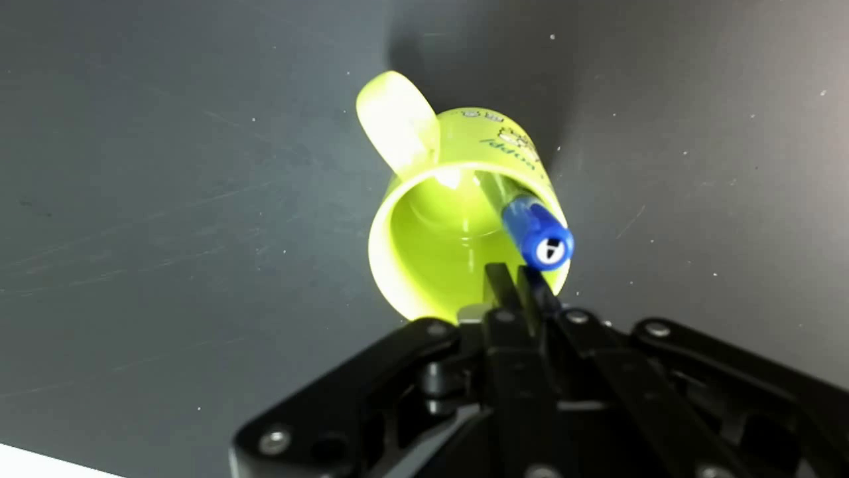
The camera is 27.4 centimetres above the work surface.
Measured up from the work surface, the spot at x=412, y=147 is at 7.9 centimetres.
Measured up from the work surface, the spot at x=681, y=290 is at 0.0 centimetres.
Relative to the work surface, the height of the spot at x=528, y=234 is 13.2 centimetres.
